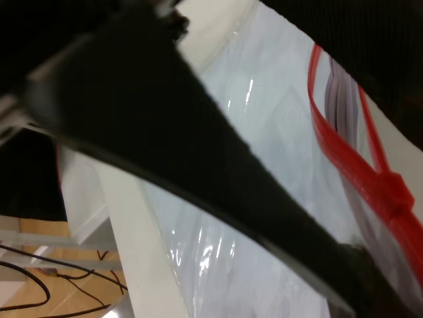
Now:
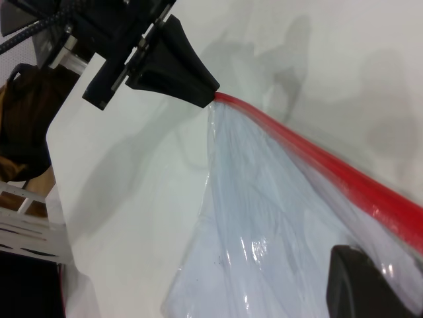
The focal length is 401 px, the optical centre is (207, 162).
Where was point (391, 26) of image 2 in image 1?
out of view
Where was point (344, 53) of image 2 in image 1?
out of view
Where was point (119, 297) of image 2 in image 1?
[130, 196]
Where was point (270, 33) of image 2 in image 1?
out of view
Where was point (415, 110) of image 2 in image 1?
out of view
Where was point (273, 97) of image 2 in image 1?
out of view
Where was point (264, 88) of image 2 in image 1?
out of view
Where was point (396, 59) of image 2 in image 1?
out of view
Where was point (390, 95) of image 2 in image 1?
out of view
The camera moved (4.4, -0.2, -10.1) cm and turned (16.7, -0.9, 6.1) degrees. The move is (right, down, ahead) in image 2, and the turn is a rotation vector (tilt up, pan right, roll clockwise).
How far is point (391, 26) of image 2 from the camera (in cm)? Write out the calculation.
In image 1: out of view, so can't triangulate
Depth ≈ 32.8 cm
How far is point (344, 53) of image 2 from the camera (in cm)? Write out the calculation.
In image 1: out of view, so can't triangulate
Depth ≈ 35.5 cm
